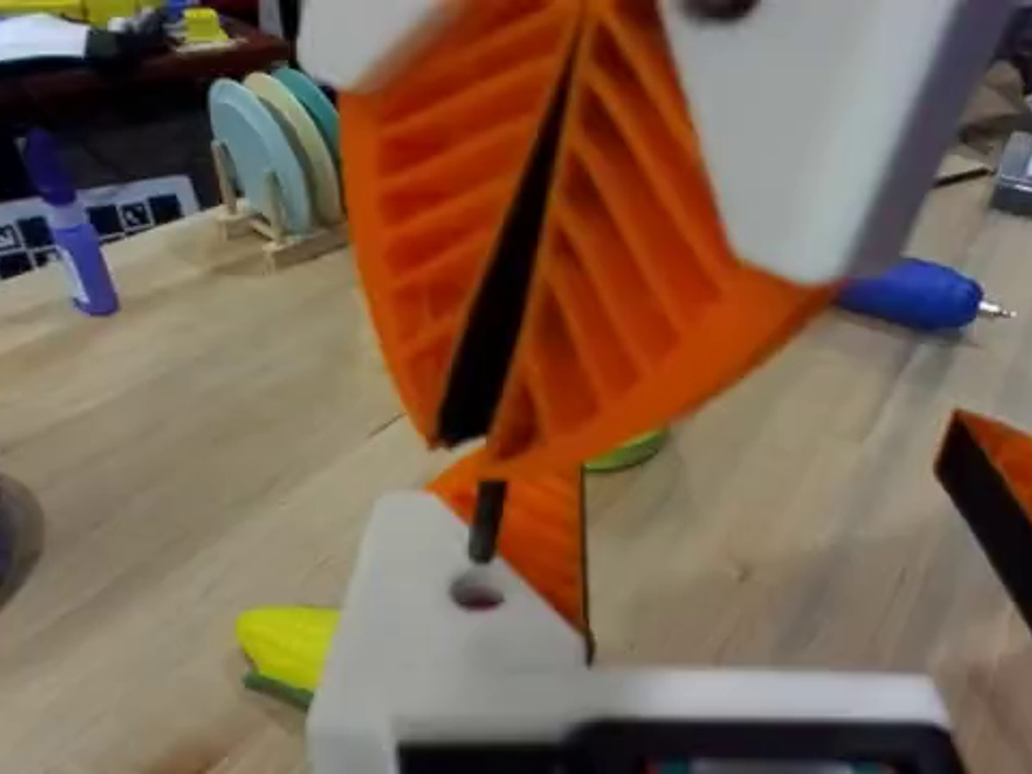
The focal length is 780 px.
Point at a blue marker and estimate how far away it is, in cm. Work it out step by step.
Pixel: (76, 235)
Opposite edges: (37, 130), (101, 315)
Span in pixels = √((101 - 37)² + (315 - 130)²) = 196 px
True span ≈ 11.7 cm
Depth = focal length · true span / span in pixels = 780 · 11.7 / 196 = 46.6 cm
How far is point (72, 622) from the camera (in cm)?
33.1
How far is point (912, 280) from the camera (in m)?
0.546
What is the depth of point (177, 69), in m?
1.366
